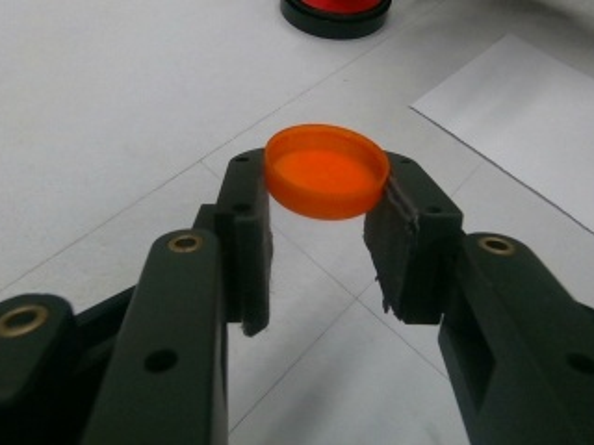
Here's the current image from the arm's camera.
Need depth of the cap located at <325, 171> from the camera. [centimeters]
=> I'd estimate 10.8 centimeters.
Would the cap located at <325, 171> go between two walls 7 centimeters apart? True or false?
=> True.
